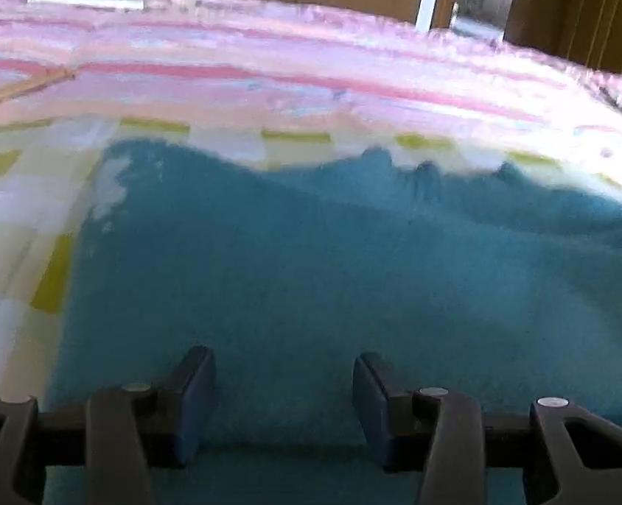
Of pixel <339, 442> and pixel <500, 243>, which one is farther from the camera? pixel <500, 243>
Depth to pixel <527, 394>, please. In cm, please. 18.0 centimetres
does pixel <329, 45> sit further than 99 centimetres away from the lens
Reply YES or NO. NO
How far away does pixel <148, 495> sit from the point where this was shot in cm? 6.6 centimetres
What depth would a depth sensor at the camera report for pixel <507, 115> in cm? 61.1 centimetres
